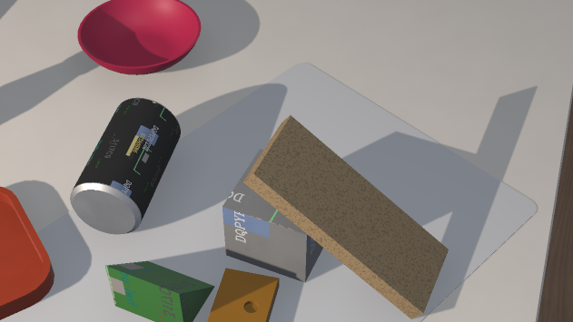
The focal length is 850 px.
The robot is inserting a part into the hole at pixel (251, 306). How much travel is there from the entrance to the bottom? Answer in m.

0.004 m

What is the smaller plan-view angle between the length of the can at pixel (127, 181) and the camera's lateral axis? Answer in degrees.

77 degrees

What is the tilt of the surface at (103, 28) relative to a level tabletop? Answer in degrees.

44 degrees

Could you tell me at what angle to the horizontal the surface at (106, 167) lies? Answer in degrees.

2 degrees

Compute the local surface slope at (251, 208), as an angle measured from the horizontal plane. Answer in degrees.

0 degrees

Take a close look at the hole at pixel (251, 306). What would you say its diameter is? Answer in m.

0.013 m

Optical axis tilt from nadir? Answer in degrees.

45 degrees

